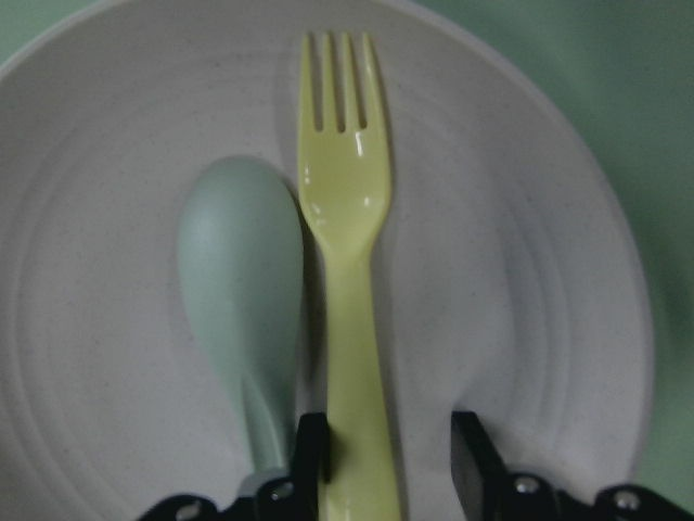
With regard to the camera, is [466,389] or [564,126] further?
[466,389]

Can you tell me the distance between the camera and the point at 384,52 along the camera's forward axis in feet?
0.44

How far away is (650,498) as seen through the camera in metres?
0.10

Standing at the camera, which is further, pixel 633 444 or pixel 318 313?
pixel 318 313

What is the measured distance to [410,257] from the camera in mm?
147

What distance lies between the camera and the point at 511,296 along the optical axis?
144 mm

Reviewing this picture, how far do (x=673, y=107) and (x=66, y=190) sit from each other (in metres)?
0.17

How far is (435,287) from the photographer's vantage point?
5.81 inches

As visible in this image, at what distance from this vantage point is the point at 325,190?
14.4cm

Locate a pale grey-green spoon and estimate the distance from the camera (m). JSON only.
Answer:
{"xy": [240, 271], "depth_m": 0.139}

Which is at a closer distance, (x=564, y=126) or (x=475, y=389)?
(x=564, y=126)

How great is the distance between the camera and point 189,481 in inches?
6.31

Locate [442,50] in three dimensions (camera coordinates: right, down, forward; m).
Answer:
(0.024, -0.054, 0.128)

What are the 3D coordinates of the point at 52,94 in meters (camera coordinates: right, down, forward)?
(-0.079, -0.044, 0.133)

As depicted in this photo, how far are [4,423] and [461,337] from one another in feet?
0.46

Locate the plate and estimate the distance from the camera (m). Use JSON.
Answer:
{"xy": [521, 271], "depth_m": 0.141}

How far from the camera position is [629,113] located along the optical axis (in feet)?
0.46

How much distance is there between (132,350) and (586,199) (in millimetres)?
139

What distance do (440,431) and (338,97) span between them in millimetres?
103
